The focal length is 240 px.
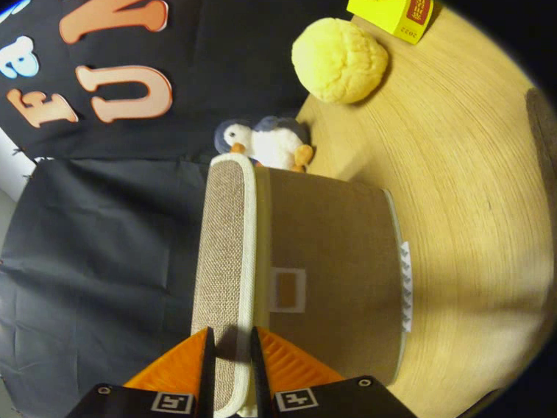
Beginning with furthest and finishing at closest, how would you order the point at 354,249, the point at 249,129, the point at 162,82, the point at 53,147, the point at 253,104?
the point at 53,147 > the point at 253,104 > the point at 162,82 > the point at 249,129 > the point at 354,249

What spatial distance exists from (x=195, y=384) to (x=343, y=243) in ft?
0.58

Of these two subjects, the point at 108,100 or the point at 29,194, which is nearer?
the point at 108,100

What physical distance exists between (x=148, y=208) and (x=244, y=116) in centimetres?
60.9

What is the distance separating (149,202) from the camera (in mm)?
967

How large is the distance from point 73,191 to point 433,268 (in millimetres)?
1352

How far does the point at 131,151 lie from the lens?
96.0 cm

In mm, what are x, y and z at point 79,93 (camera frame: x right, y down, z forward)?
(-644, -496, 525)

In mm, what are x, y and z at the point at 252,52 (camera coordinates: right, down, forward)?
(-38, -467, 499)

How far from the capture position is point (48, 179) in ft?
2.86

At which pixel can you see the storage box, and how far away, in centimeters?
(333,264), 19.8 centimeters

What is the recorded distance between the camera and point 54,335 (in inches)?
21.07

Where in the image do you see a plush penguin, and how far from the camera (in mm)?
(267, 143), 510 mm

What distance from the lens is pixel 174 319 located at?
0.76 metres

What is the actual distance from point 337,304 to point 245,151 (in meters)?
0.43

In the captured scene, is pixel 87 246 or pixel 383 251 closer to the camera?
pixel 383 251

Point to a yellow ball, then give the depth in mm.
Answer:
(339, 60), 252 mm

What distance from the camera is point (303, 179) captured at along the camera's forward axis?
228mm

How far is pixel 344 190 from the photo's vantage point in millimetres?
247

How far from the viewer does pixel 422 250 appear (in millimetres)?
219
